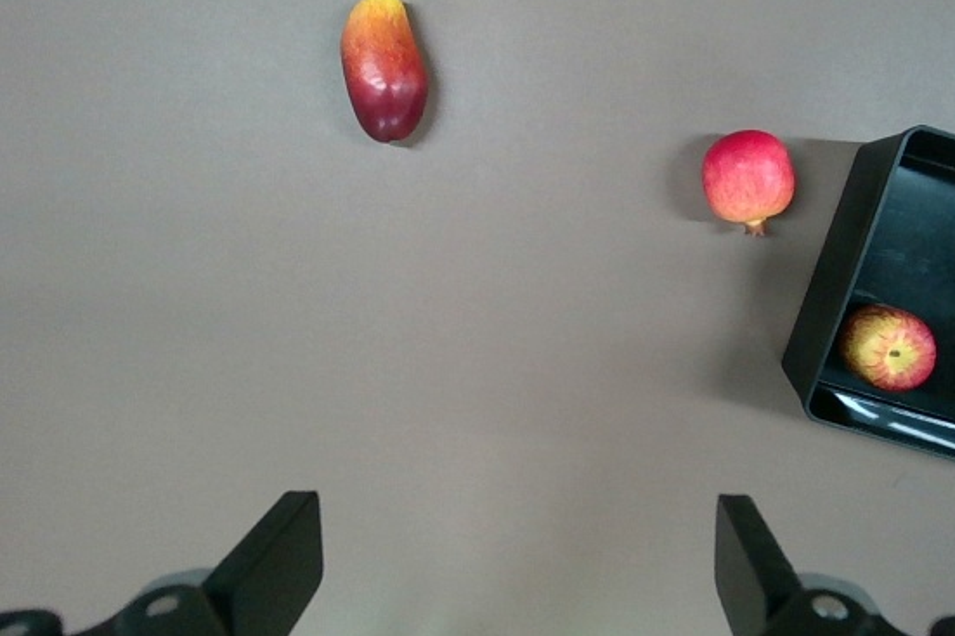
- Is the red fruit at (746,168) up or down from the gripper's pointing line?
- up
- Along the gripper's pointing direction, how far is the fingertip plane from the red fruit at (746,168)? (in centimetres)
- 38.1 cm
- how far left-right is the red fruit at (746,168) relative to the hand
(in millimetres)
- right: 157 mm
